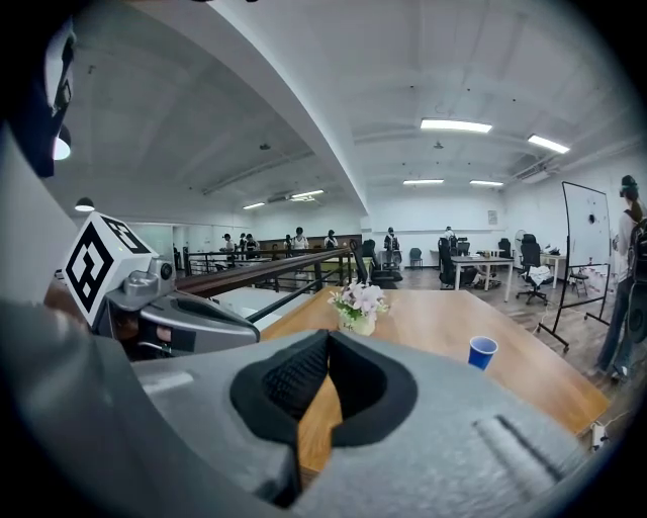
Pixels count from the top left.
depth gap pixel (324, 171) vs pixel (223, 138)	2.0 m
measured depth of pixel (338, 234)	5.8 m
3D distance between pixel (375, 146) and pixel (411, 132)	0.9 m
